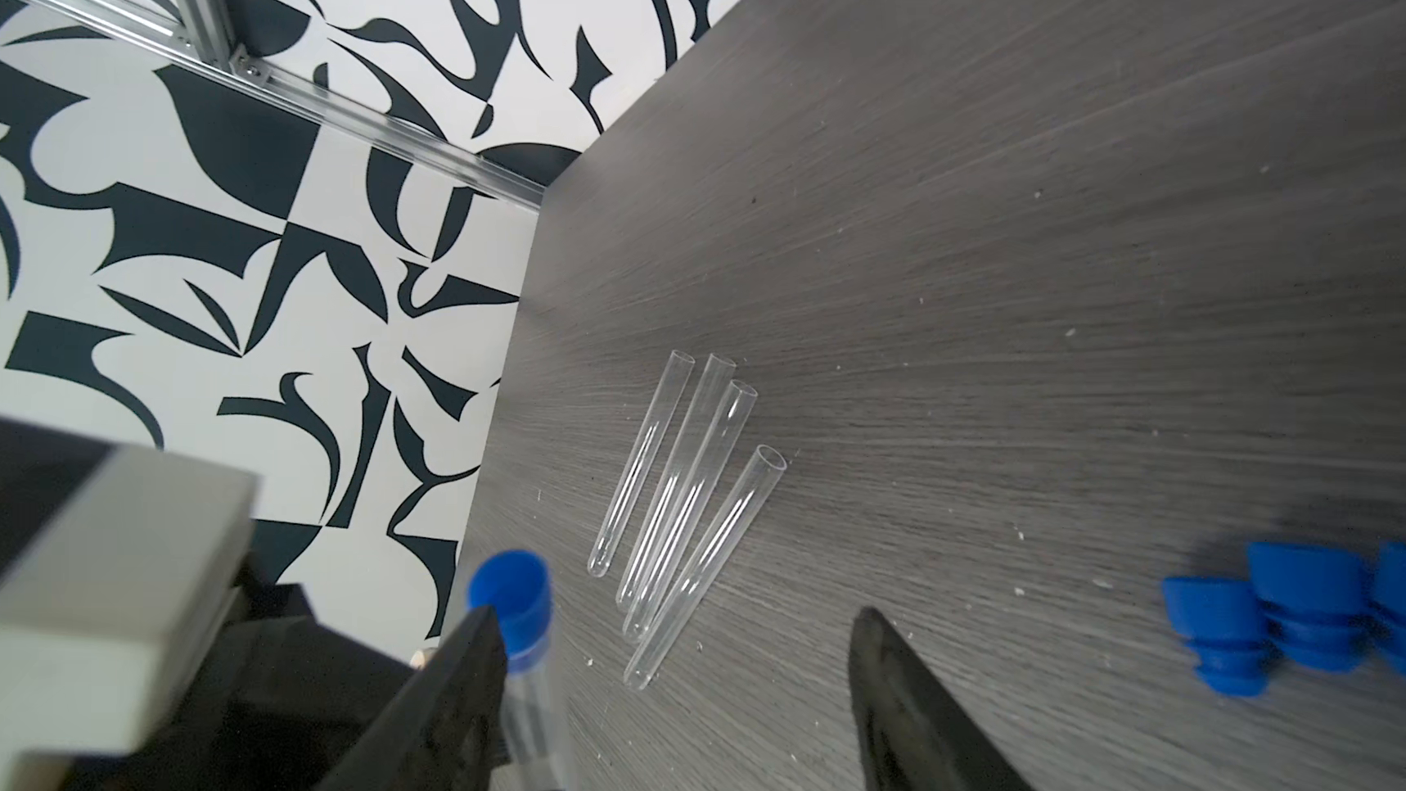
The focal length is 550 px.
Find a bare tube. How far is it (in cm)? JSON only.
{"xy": [678, 368], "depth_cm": 35.2}
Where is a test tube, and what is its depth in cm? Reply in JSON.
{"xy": [695, 491], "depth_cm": 29.9}
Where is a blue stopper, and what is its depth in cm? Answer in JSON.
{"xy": [1311, 580], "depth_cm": 10.5}
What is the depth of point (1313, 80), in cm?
13.7
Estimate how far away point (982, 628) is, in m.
0.166
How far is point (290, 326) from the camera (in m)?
0.641
